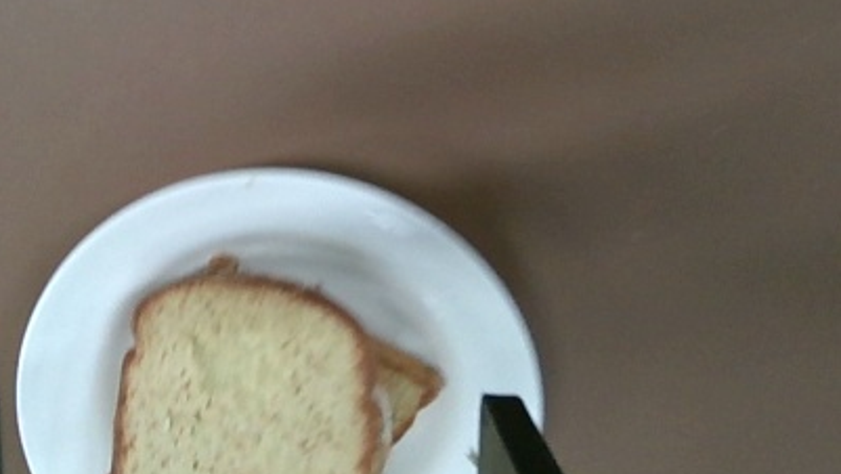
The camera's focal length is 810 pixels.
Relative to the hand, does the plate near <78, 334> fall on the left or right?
left
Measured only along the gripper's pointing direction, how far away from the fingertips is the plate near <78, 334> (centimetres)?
18.7
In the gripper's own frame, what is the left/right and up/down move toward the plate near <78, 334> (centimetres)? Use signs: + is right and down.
-8.5, 5.7
